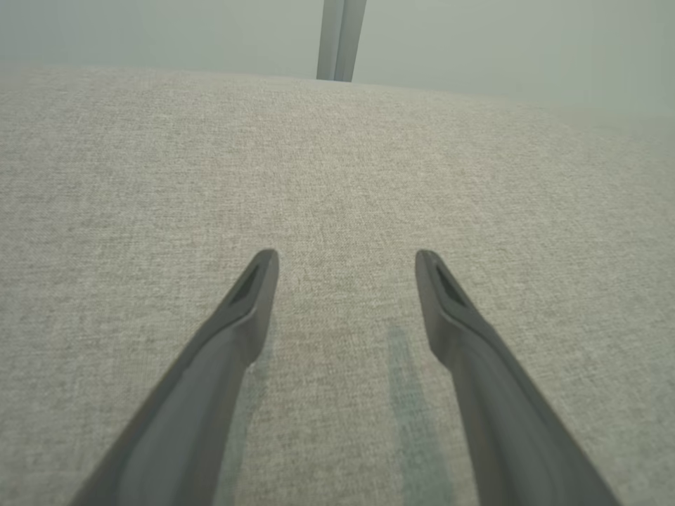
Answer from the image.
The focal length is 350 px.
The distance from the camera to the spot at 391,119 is 23.9 cm.
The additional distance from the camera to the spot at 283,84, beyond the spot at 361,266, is 11.0 cm.
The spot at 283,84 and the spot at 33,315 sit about 21.4 cm from each other.
